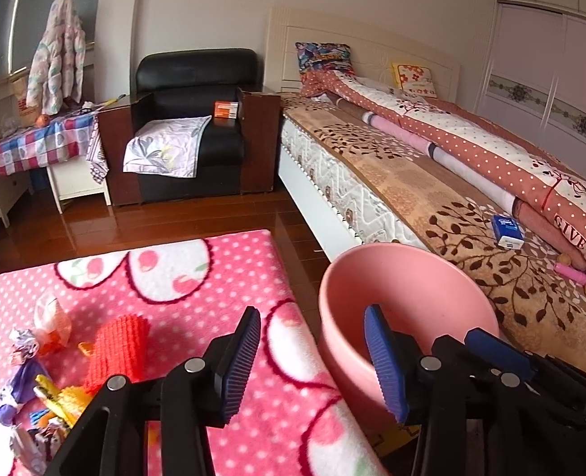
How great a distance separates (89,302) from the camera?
0.269 m

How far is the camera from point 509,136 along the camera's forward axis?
1285mm

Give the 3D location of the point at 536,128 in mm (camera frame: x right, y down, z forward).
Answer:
(2258, -1062, 1690)

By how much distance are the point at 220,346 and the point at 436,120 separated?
88.5cm

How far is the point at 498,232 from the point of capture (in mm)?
420

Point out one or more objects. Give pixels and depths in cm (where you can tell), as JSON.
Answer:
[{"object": "checked-cloth desk", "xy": [25, 150]}, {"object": "pink blanket-covered table", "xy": [209, 289], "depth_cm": 31.7}, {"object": "pink bin", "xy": [407, 298], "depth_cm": 40.3}, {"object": "blue tissue pack", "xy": [508, 233], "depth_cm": 40.5}, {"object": "black armchair", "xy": [216, 143], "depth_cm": 125.4}, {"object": "bed", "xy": [452, 190], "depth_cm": 58.1}]

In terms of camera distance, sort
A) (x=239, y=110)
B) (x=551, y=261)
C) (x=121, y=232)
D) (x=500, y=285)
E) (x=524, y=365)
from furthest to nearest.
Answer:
(x=239, y=110) → (x=121, y=232) → (x=551, y=261) → (x=500, y=285) → (x=524, y=365)

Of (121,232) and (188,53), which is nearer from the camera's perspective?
(121,232)

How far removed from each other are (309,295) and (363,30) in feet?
6.135

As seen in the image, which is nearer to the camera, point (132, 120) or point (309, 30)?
point (132, 120)

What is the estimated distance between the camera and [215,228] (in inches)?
49.29

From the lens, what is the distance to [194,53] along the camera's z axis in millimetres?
1429

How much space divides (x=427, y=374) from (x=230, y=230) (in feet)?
4.024

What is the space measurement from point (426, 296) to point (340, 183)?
0.520m

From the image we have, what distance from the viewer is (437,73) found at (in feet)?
6.154

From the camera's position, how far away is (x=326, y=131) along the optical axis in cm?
94.6

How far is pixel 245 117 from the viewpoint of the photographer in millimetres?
1228

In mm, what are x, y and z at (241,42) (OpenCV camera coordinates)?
(-386, -1352, 1550)
